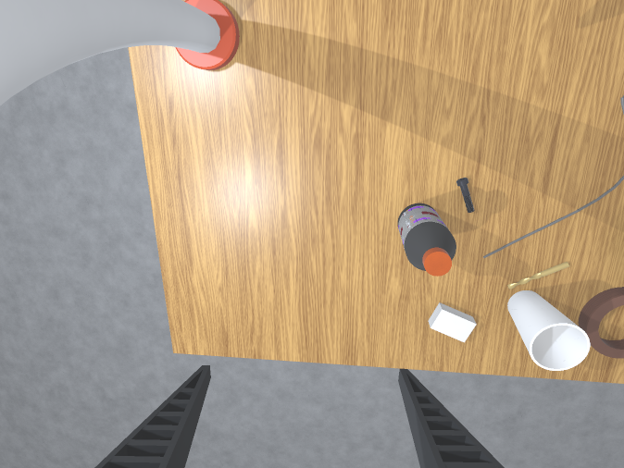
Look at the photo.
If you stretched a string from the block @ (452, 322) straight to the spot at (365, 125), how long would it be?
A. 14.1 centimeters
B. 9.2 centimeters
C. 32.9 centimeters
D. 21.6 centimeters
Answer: C
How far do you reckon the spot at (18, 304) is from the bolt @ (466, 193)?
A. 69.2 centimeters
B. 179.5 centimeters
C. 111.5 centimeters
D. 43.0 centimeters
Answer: B
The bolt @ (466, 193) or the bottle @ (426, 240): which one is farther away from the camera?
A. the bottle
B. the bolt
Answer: B
